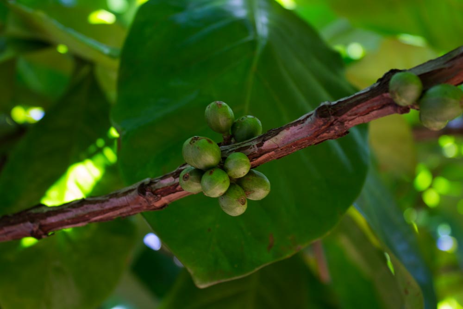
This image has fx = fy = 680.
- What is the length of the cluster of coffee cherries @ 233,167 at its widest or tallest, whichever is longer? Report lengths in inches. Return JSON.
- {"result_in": 1.8}
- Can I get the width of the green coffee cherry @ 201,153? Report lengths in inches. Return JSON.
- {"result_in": 0.5}
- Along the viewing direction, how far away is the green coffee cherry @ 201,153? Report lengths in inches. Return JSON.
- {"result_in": 10.5}
